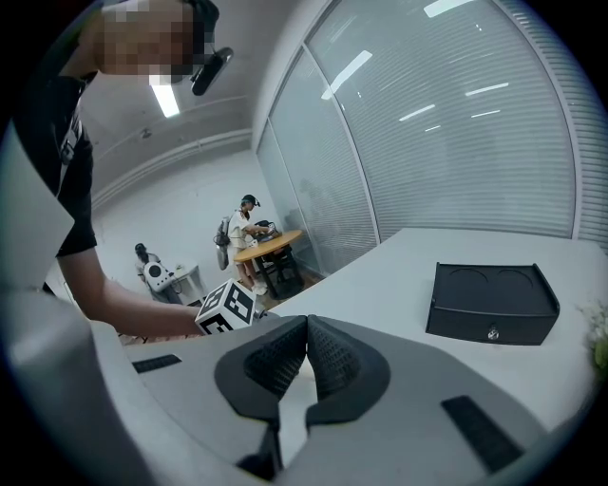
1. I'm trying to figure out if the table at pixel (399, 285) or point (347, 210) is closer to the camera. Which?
the table at pixel (399, 285)
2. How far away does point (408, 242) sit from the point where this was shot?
I'd estimate 58.0 centimeters.
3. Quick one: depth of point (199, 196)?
254.7 centimeters, roughly.
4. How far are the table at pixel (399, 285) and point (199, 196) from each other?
Approximately 351.3 centimeters.
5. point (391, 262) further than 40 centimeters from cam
Yes
